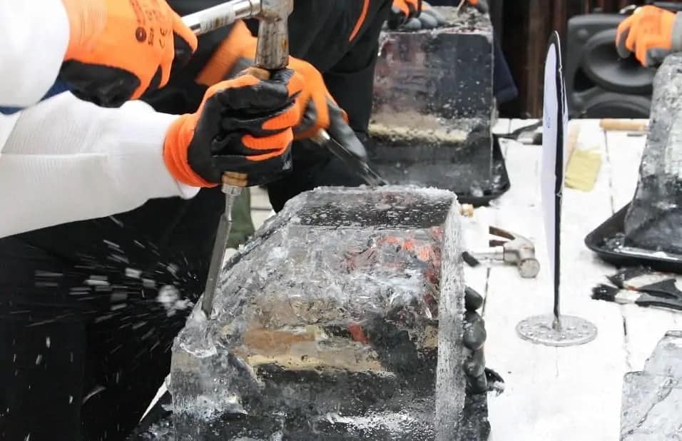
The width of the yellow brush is 0.07 meters.
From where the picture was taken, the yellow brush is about 2.58 meters away.
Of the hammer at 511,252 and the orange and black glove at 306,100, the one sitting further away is the hammer.
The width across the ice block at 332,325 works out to 0.30 meters.
